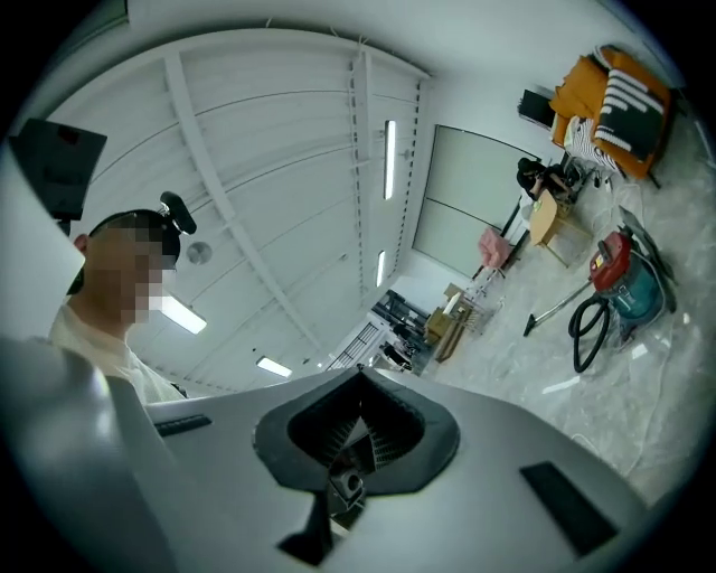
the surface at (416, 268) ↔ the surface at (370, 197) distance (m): 3.61
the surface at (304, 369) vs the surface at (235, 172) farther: surface at (304, 369)
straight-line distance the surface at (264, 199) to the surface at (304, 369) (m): 4.33
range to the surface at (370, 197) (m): 2.55
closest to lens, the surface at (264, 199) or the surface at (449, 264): surface at (264, 199)
